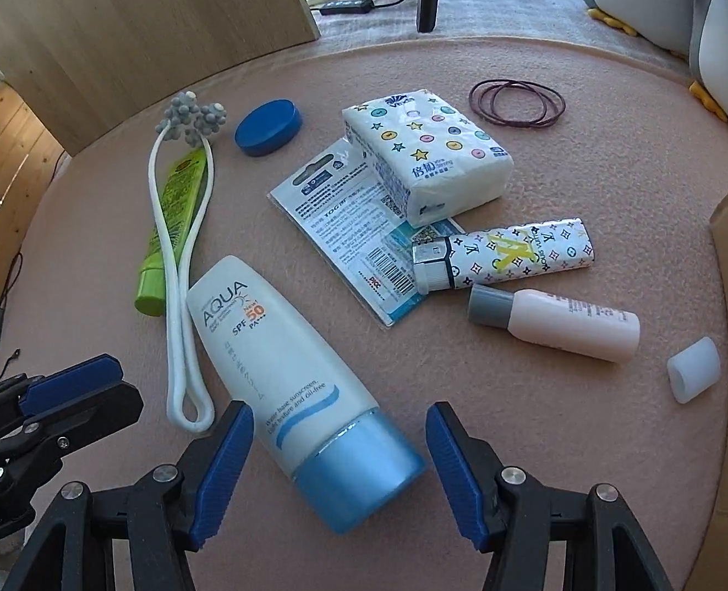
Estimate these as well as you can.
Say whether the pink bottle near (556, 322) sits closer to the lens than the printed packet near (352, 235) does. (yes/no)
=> yes
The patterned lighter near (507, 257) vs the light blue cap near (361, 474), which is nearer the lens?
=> the light blue cap
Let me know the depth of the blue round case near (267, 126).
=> The blue round case near (267, 126) sits about 206 millimetres away.
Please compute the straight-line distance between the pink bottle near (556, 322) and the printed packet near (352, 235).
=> My estimate is 98 millimetres.
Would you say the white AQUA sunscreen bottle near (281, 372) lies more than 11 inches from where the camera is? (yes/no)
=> no
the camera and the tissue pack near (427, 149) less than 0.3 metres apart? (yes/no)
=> yes
